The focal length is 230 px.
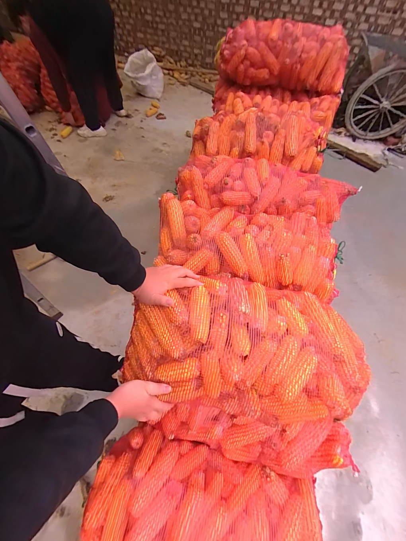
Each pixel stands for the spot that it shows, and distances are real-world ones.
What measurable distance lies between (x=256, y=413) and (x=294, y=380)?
0.118 metres

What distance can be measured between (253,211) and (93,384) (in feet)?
3.245

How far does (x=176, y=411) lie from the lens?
2.246ft

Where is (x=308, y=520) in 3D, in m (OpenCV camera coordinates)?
(0.272, 0.643, 0.584)

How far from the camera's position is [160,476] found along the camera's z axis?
1.993 feet

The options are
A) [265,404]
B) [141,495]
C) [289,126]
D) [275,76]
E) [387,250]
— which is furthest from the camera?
[387,250]

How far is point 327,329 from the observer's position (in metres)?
0.560

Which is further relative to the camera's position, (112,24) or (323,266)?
(112,24)

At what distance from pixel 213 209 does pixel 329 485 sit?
1305mm

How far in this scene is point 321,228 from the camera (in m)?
0.758

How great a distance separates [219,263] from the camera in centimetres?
72.0

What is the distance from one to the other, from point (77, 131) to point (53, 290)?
5.281 feet

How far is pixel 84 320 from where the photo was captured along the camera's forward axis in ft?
4.341

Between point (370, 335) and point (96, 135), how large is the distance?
8.640 ft

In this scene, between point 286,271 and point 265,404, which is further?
point 286,271

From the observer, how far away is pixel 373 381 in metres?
1.223

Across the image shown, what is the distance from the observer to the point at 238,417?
0.634 m

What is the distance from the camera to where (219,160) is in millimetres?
857

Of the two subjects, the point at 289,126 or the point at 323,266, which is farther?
the point at 289,126

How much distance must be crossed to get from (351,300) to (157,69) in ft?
8.722

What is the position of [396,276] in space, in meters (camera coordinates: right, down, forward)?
(1.396, 0.042, 1.637)

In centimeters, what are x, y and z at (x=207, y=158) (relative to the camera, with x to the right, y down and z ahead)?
(1.8, -44.6, 90.0)

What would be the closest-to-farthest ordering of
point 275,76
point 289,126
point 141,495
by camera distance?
point 141,495
point 289,126
point 275,76
